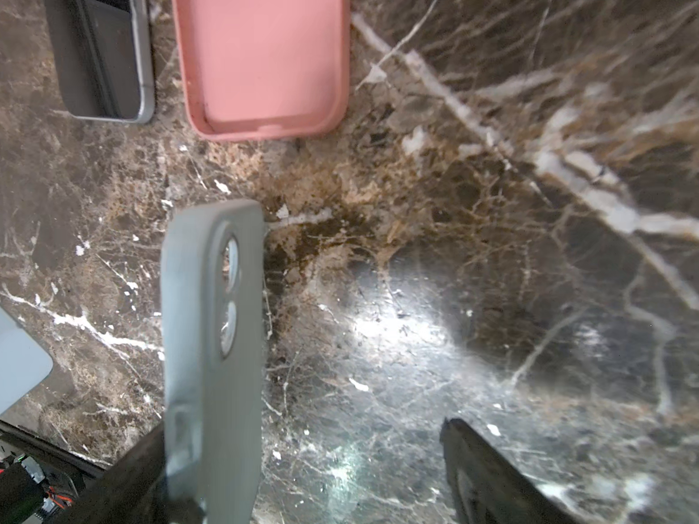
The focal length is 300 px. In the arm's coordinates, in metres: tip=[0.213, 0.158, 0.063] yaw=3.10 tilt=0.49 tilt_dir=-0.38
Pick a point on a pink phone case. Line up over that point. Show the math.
Pink phone case: at (264, 52)
Spot straight below the gripper: (360, 347)
Error right in the image ~ -0.044 m
Error up in the image ~ 0.116 m
Image right, in the arm's axes = (cos(yaw), sin(yaw)) = (cos(3.10), sin(3.10)) = (-0.999, 0.042)
Image up, in the arm's axes = (-sin(yaw), cos(yaw)) = (-0.042, -0.999)
Move = error right * image right + error up * image up = -0.044 * (-0.999, 0.042) + 0.116 * (-0.042, -0.999) = (0.039, -0.118) m
Goal = tip + move = (0.213, 0.158) + (0.039, -0.118) = (0.252, 0.040) m
Length of the move = sqrt(0.039**2 + (-0.118)**2) = 0.124 m
Lined up to begin with (within 0.02 m)? 0.124 >= 0.02, so no
